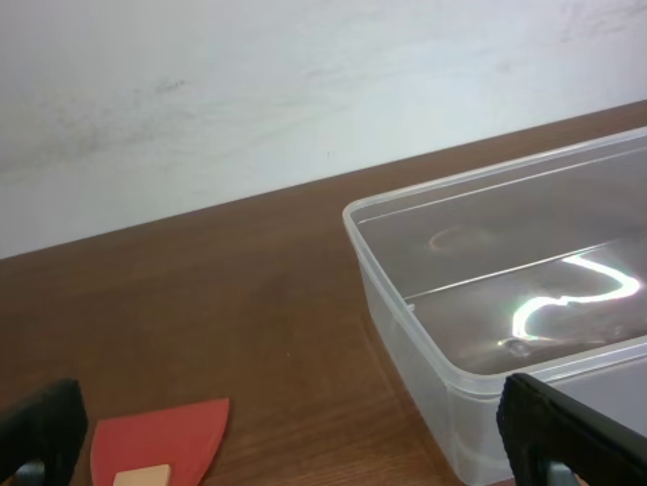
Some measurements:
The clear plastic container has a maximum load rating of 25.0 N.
**I'm wondering how far pixel (318, 342) is from the plain white wall at (132, 93). (in inches) No need to be exact.**
15 inches.

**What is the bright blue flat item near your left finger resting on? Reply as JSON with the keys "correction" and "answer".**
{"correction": "The flat item near my left finger is red, not bright blue.", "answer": "a brown wood-look surface"}

**Is the plain white wall at (132, 93) in excess of 9 inches from the lens?**
Yes.

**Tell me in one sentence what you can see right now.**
A clear, open plastic container stands on a brown wood-look surface in front of a pale wall, with a flat red item with a light tan part near the bottom left and dark gripper fingers at the lower edges.

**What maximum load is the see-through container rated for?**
It is rated for 25.0 N.

**i need the depth for pixel (166, 23)
(in inches) No need to be exact.**
20 inches.

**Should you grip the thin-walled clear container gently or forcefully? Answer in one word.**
Gently

